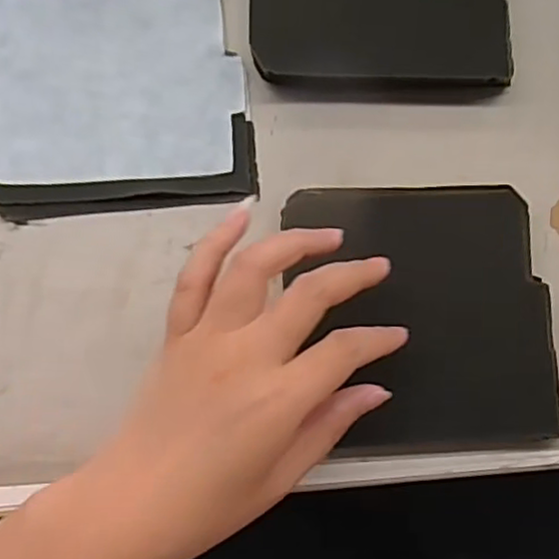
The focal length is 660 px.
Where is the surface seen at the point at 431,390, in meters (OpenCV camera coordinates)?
(0.082, 0.059, 0.343)

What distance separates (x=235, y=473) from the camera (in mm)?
257

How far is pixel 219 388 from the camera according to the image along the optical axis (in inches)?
10.34

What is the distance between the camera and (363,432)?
0.341 metres

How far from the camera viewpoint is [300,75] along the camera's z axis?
360mm

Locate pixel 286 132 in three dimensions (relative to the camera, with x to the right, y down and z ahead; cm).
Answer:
(0.6, -7.9, 36.6)

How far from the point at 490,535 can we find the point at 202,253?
0.331 metres

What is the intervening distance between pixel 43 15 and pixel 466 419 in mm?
309

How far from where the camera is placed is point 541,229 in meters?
0.343

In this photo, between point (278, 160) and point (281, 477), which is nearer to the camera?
point (281, 477)

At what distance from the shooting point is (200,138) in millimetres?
367

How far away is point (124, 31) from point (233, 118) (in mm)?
75

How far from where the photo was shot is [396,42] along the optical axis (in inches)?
14.11

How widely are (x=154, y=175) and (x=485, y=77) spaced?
0.184m

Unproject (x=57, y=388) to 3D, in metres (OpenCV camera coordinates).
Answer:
(-0.108, 0.055, 0.348)

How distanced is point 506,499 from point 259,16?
0.371 meters

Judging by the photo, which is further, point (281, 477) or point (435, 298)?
point (435, 298)

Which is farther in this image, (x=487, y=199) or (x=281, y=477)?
(x=487, y=199)

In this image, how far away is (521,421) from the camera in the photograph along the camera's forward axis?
326 millimetres

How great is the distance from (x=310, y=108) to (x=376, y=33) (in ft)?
0.176

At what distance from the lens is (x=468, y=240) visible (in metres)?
0.344
